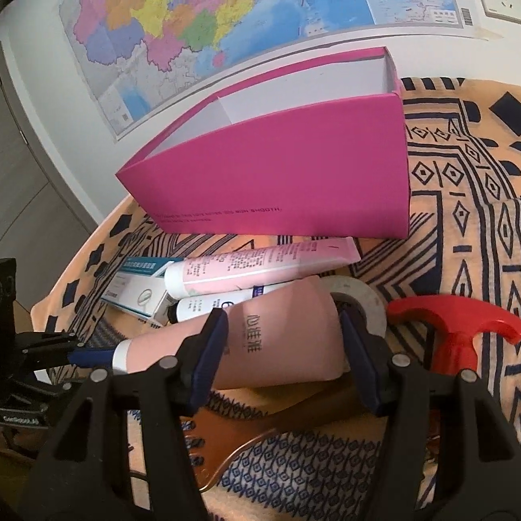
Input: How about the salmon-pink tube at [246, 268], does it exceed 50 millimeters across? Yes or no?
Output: no
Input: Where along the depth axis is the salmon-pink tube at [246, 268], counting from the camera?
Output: 0.160 meters
